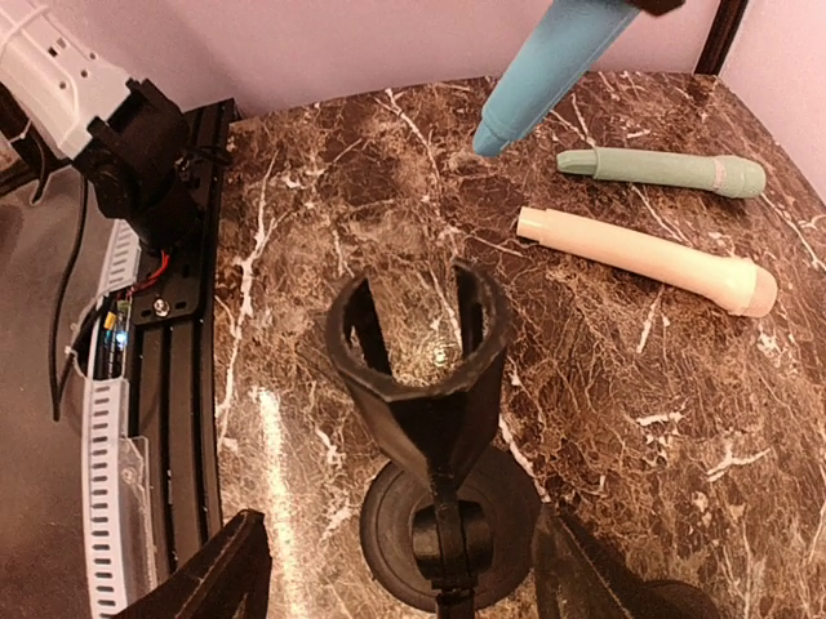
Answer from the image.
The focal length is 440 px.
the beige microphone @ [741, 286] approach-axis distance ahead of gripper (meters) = 0.198
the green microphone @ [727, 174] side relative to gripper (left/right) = right
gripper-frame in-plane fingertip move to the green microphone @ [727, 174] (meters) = right 0.322, then up 0.061
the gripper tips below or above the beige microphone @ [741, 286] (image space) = below
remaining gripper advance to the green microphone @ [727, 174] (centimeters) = 30.7
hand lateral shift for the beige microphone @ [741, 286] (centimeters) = right 26.8
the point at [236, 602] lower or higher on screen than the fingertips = lower
